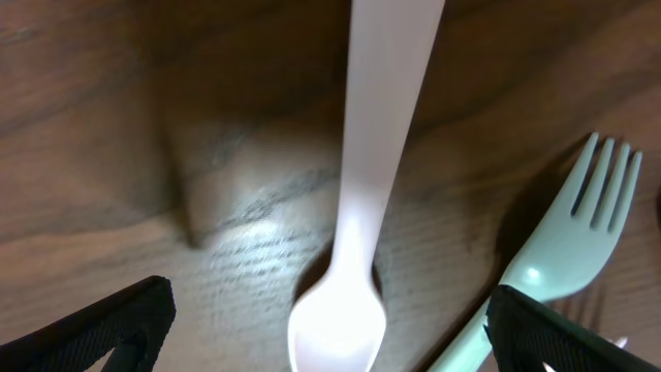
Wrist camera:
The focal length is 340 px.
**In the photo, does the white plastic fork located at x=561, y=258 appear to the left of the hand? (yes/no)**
No.

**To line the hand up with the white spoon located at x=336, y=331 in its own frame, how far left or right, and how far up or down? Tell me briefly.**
Move 0.3 cm to the right and 2.5 cm down.

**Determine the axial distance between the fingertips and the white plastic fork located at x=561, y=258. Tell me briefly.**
0.7 cm ahead.

